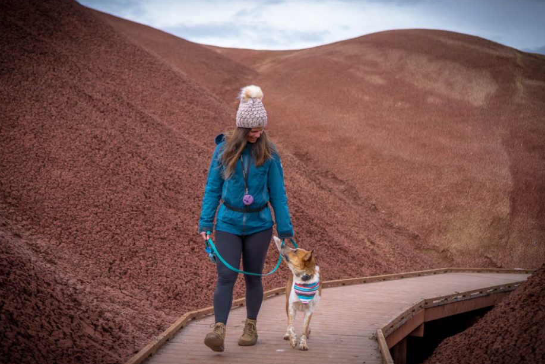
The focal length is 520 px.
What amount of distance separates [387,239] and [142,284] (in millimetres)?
10587

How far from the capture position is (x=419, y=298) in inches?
390

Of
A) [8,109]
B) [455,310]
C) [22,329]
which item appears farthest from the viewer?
[8,109]

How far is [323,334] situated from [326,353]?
0.91 metres

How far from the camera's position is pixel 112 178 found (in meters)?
11.3

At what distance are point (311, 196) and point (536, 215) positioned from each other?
32.6 feet

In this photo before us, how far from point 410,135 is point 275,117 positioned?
21.8 feet

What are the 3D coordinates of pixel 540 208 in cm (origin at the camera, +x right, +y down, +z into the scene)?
(1061, 106, 2090)

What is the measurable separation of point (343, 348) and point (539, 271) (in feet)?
8.65

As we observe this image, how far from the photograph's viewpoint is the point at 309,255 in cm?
517

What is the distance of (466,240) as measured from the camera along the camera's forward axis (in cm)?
1972

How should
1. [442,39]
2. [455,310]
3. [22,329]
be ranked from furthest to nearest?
[442,39] → [455,310] → [22,329]

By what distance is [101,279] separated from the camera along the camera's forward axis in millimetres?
8101

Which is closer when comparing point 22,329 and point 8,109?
point 22,329

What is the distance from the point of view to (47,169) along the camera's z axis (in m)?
10.7

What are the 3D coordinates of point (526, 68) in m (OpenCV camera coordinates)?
(15.17, -6.78, 31.60)

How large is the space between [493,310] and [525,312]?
1.26m

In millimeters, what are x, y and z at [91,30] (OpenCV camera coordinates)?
(-7225, -6049, 20773)

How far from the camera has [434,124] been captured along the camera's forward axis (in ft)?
85.7

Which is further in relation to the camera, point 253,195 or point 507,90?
point 507,90

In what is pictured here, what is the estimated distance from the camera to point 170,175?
12493mm

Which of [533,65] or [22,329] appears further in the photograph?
[533,65]

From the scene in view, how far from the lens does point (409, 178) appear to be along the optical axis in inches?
875
